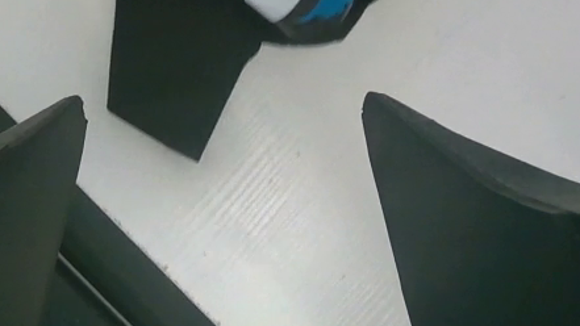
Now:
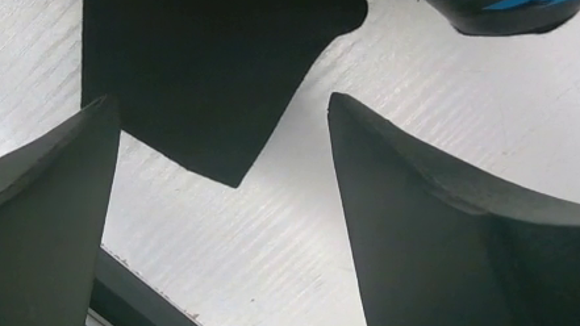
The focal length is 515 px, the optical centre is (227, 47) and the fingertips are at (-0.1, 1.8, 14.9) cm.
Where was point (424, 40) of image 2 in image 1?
[296, 72]
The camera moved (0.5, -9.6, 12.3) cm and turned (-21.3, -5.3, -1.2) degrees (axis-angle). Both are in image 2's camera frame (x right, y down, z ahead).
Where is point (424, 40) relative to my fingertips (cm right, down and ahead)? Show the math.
Match in image 1: (296, 72)
Lens distortion: small
Without the rotation = (296, 72) rotated by (21.3, 5.3, 1.2) degrees = (352, -125)
Parallax in y = -125 - 40 = -165 px
Pixels from centre = -125 - 47 = -172 px
Depth = (focal length * move down - pixels from centre * move ahead) / parallax = (515 * (-9.6) - (-172) * 12.3) / (-165) = (-4944 - (-2115.6)) / (-165) = -2828.4 / (-165) = 17.1 cm
Right of the camera = (x - centre x) * depth / focal length = (424 - 227) * 17.1 / 515 = 6.5 cm
Down from the camera = (y - centre y) * depth / focal length = (40 - 47) * 17.1 / 515 = -0.2 cm
Offset = (right, down, depth) - fingertips = (6.5, -0.2, 17.1) - (-0.1, 1.8, 14.9) = (6.6, -2.0, 2.2) cm
Is that point where the fingertips would close? no
